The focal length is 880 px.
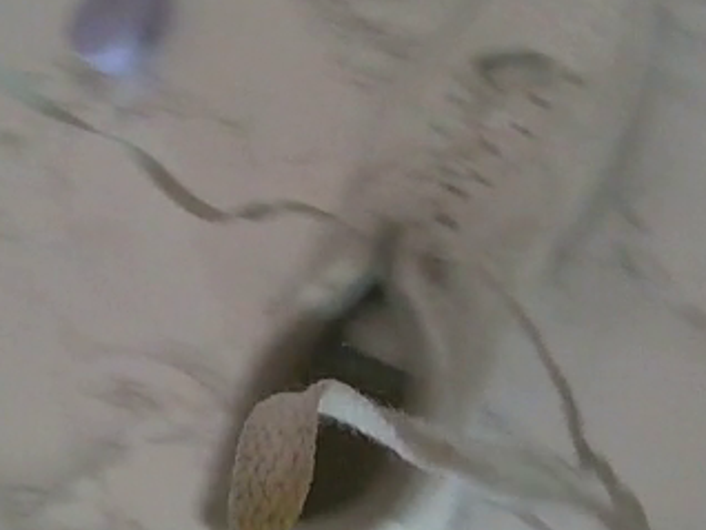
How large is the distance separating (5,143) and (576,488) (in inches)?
13.29

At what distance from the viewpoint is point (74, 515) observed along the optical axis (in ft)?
1.263

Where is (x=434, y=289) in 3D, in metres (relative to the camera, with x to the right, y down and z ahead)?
(0.024, 0.008, 0.275)

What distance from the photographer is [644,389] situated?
347mm

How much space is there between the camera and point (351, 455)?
27.8 cm

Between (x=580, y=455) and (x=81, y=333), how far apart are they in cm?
23.3

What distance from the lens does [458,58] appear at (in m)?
0.352

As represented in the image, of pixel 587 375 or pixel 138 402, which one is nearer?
pixel 587 375

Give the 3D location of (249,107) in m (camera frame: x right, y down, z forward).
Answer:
(-0.052, -0.078, 0.431)

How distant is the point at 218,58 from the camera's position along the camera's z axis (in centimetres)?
44.5

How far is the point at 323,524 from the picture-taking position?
0.259m

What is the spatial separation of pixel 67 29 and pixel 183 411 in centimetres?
21.0

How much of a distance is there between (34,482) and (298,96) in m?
0.224

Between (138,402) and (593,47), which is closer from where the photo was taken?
(593,47)

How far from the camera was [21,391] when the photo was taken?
0.412m

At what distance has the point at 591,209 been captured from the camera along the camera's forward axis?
0.374m

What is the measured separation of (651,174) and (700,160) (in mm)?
19

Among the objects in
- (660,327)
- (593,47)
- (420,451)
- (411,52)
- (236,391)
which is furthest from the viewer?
(411,52)

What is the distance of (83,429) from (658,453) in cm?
24.7

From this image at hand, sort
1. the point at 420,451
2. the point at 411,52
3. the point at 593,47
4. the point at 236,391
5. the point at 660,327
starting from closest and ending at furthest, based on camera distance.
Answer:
the point at 420,451 → the point at 593,47 → the point at 660,327 → the point at 236,391 → the point at 411,52

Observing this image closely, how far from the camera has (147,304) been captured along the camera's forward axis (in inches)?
16.15

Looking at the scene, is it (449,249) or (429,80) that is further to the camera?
(429,80)

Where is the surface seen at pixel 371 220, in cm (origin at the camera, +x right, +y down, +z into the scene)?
(0.5, -1.4, 28.7)
